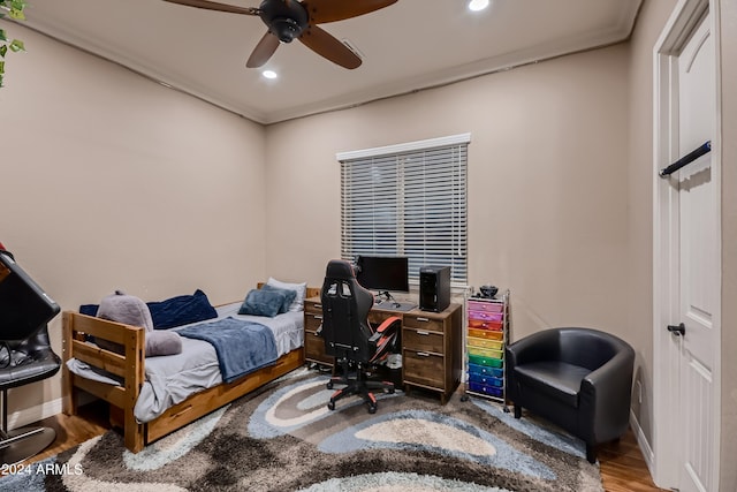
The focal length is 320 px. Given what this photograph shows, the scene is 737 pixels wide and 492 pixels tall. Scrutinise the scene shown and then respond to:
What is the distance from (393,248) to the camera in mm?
3707

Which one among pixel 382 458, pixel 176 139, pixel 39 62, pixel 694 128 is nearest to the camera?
pixel 694 128

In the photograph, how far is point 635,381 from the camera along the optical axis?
7.79 ft

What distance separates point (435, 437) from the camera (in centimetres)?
227

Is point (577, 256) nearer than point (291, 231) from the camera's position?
Yes

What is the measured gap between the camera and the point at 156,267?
10.8 feet

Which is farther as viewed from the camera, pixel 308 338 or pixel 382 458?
pixel 308 338

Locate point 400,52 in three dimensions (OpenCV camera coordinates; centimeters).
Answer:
(29, -176, 294)

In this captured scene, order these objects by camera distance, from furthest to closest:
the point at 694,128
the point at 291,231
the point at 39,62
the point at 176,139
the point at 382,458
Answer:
the point at 291,231 > the point at 176,139 > the point at 39,62 > the point at 382,458 > the point at 694,128

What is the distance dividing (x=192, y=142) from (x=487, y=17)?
3.17m

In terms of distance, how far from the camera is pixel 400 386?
308 cm

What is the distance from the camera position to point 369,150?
147 inches

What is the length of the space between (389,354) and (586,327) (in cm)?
176

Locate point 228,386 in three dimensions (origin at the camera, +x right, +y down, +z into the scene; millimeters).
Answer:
(-1178, 1183, 2725)

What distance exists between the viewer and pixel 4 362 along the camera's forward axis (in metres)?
2.14

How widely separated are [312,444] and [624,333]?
2.60m

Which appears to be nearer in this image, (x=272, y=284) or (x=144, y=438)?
(x=144, y=438)

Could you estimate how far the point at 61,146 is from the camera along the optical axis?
8.71 ft

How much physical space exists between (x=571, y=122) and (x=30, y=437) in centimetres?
483

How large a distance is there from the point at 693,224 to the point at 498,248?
1511 mm

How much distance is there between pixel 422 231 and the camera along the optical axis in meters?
3.51

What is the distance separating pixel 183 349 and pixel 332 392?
1.30 meters

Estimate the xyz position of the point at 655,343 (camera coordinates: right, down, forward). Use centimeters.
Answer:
(166, 57, 187)
